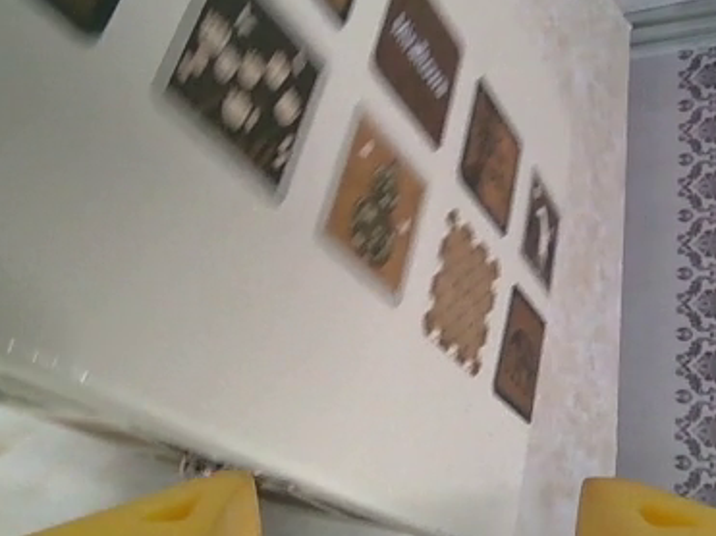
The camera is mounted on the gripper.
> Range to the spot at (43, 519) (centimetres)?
~21 centimetres.
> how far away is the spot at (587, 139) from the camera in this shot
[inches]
~24 inches.
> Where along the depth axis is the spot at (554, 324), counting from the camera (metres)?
~0.53 metres.
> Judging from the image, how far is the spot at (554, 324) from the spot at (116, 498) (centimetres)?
~37 centimetres.
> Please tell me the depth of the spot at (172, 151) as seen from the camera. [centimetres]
~13 centimetres.
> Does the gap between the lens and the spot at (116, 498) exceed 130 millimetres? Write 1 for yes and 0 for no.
1
